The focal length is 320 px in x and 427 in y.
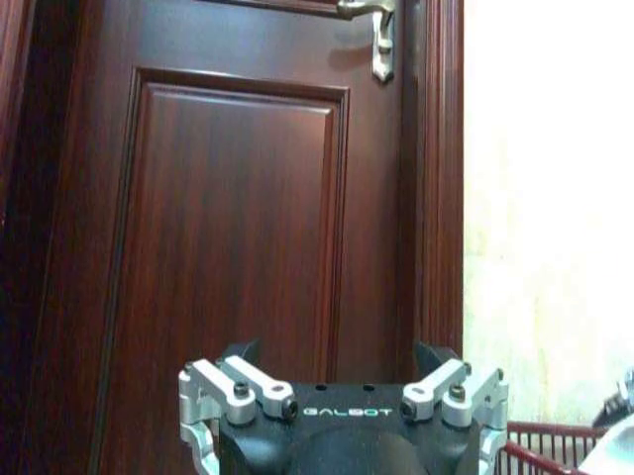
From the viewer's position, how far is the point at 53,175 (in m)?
0.608

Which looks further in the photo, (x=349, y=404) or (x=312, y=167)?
(x=312, y=167)

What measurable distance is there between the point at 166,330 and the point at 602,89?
874 millimetres

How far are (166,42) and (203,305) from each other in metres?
0.417

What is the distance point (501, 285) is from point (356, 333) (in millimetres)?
264

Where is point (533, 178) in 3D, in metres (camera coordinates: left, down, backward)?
(-0.367, -0.085, -0.573)

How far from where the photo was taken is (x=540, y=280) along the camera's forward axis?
0.553 m

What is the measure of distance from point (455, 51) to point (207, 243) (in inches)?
20.86

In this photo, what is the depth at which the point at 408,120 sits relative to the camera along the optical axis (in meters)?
0.634

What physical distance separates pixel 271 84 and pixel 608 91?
24.89 inches

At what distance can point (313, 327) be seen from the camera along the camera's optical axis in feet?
2.075

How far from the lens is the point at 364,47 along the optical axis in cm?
69.4

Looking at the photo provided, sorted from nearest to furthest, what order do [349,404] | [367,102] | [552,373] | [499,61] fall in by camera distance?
1. [349,404]
2. [552,373]
3. [499,61]
4. [367,102]

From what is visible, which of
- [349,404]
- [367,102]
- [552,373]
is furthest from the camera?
[367,102]

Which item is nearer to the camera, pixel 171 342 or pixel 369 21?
pixel 171 342

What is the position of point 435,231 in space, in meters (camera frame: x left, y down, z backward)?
(-0.184, -0.015, -0.541)

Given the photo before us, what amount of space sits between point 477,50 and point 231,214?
1.704 ft

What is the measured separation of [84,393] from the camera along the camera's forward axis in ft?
1.944

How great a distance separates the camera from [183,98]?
66.1 cm

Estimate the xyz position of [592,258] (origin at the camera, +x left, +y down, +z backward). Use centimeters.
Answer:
(-46.1, 2.1, -56.1)

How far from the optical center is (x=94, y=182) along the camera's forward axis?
62.7cm

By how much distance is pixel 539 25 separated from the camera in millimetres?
606

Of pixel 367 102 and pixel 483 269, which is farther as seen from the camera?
pixel 367 102
